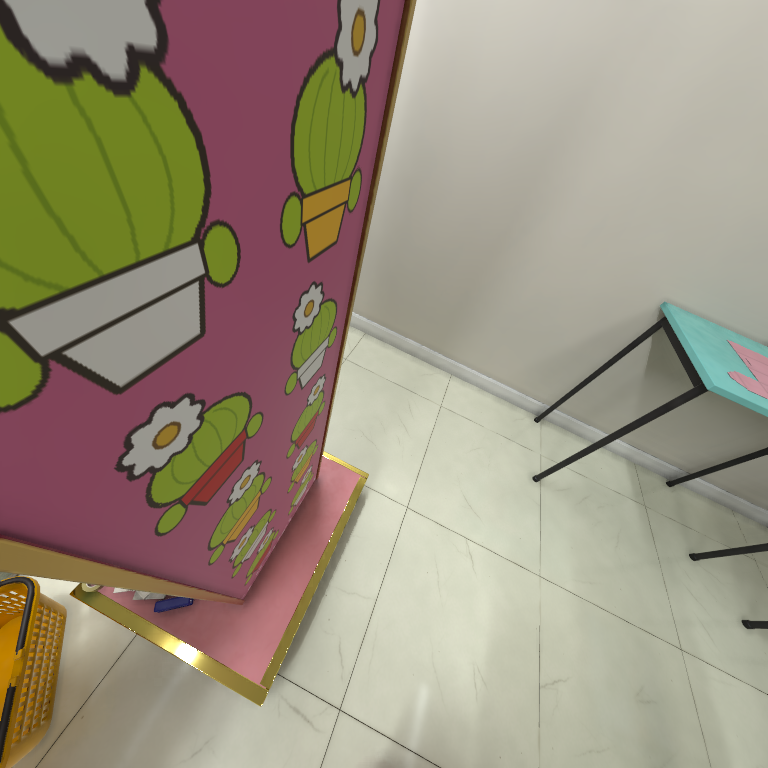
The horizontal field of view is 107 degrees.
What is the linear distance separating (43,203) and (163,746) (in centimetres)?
118.7

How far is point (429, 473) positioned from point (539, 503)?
22.09 inches

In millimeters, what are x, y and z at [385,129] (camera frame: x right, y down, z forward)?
(1, -253, 281)

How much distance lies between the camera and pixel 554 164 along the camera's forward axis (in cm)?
97.6

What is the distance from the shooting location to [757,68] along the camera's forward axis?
72.2 centimetres

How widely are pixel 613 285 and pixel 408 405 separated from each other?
102.3cm

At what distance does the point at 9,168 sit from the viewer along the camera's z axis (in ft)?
0.273

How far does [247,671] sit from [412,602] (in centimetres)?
52.7

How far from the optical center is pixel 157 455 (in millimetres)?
198

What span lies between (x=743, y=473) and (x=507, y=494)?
4.298 ft

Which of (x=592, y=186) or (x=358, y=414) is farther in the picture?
(x=358, y=414)

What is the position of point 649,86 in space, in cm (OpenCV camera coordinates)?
(75.2, -84.3, 80.0)

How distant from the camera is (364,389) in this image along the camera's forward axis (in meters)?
1.513

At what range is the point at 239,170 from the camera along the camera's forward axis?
6.09 inches

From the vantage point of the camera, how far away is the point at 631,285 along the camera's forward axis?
1.123m

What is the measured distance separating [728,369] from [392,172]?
1.355 m

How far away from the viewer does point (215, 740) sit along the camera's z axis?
27.90 inches

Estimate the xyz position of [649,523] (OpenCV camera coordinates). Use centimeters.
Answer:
(136.0, 71.4, 144.6)

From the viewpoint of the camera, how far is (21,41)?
76 mm

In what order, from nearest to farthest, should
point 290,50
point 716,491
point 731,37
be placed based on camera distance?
point 290,50, point 731,37, point 716,491

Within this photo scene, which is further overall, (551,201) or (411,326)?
(411,326)

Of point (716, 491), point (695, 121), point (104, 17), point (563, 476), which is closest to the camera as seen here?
point (104, 17)

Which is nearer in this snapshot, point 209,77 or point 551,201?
point 209,77
